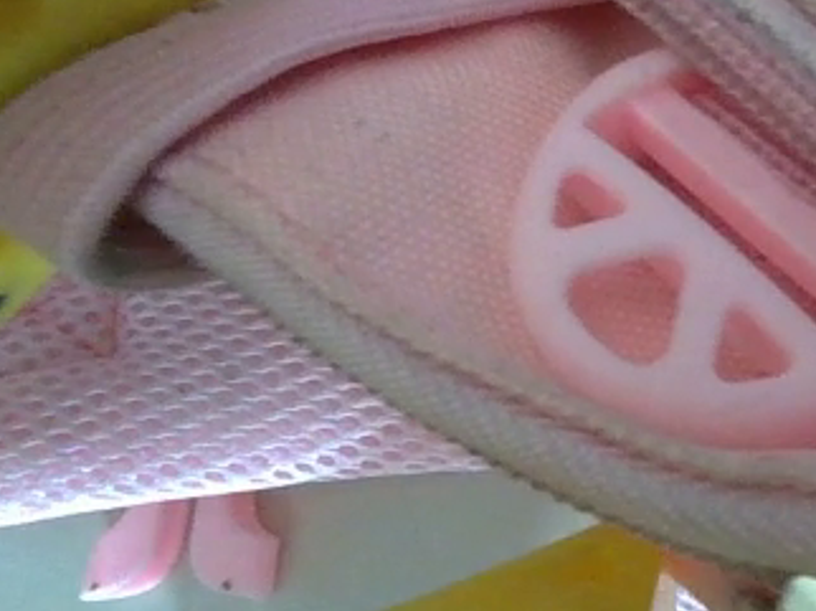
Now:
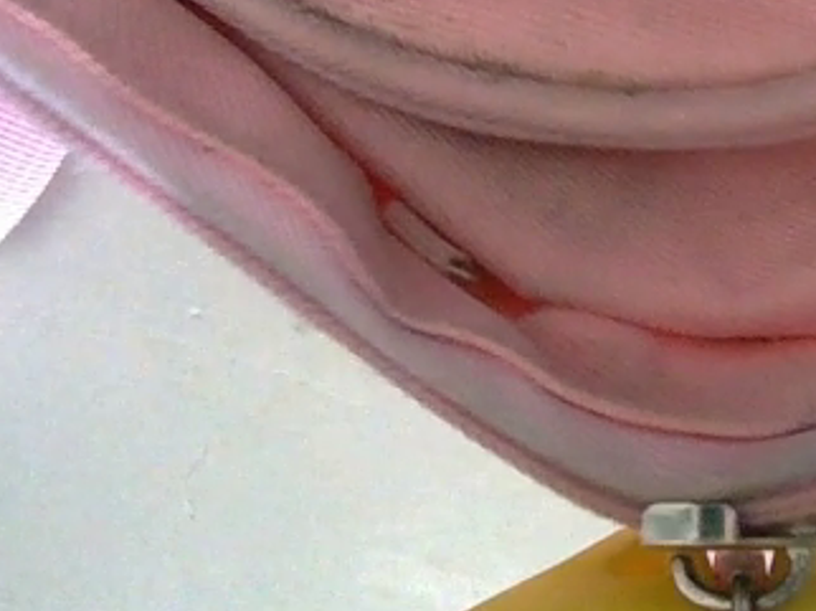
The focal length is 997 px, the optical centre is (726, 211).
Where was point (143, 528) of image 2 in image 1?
out of view
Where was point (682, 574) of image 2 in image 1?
on the gripper
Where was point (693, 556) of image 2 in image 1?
on the gripper
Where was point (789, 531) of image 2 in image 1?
on the gripper
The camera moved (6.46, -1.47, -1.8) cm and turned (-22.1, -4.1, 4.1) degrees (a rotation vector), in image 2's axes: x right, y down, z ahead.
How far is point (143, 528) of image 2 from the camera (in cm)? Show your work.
Match in image 1: out of view, so can't triangulate
Depth by eye: about 17.9 cm
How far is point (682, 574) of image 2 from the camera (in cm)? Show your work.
Match in image 1: it moves with the camera, so can't triangulate
Depth by eye: about 7.6 cm
